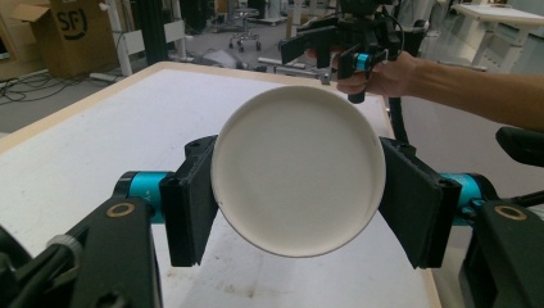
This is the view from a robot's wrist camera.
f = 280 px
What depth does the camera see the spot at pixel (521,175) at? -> 152.0 cm
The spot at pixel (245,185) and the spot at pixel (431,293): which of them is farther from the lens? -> The spot at pixel (431,293)
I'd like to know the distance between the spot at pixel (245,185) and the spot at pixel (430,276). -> 23.5 cm
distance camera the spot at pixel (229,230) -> 27.3 cm
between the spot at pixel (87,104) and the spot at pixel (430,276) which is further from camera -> The spot at pixel (87,104)
